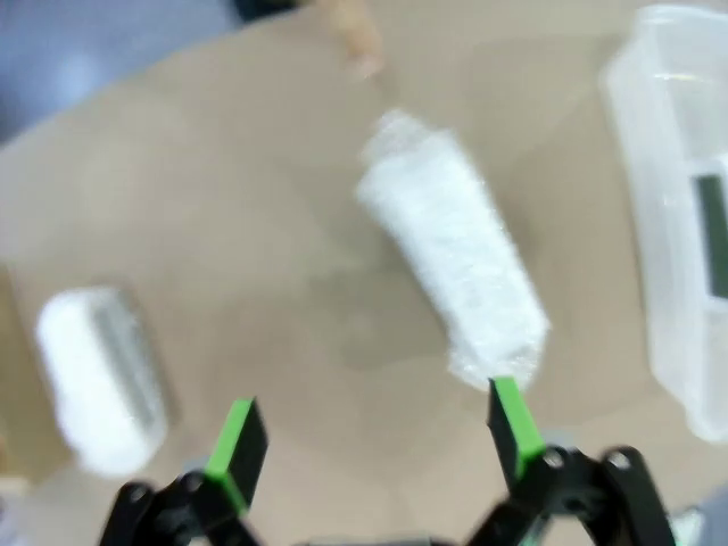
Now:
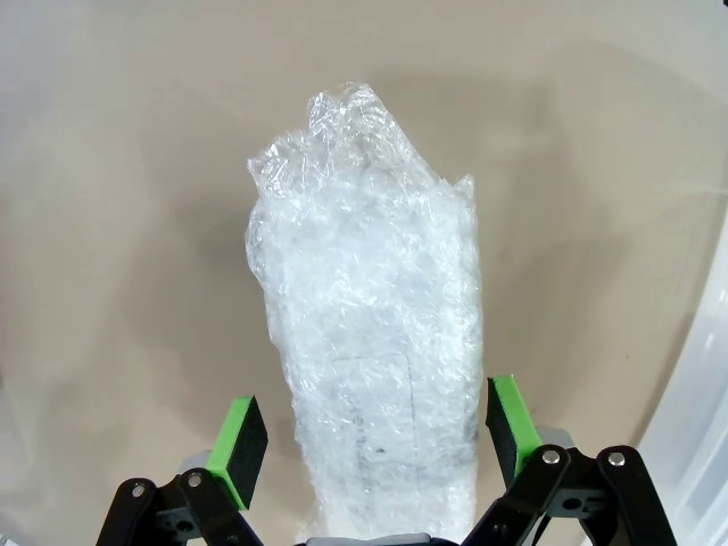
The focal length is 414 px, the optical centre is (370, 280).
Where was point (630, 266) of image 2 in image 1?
[566, 157]
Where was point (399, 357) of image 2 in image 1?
[456, 215]
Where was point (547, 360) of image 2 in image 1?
[546, 229]
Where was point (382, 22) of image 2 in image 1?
[377, 90]
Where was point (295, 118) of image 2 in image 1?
[355, 155]
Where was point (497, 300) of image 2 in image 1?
[500, 206]
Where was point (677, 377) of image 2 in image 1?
[637, 209]
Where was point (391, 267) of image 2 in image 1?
[436, 179]
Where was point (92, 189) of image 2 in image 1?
[245, 238]
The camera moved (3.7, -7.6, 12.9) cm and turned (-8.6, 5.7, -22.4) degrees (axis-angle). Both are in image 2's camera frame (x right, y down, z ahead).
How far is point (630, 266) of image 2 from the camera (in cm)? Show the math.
Same point in image 1: (566, 157)
Lens distortion: too large to triangulate
Depth by eye: about 17.8 cm
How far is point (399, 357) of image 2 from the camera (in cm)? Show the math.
Same point in image 1: (456, 215)
Lens distortion: small
Without the rotation = (456, 215) rotated by (8.6, -5.7, 22.4) degrees = (447, 183)
Shift in y = 183 - 357 = -174 px
Pixels from centre = 183 - 280 = -97 px
Depth = (focal length * move down - pixels from centre * move ahead) / shift = (414 * (-7.6) - (-97) * 12.9) / (-174) = (-3146.4 - (-1251.3)) / (-174) = -1895.1 / (-174) = 10.9 cm
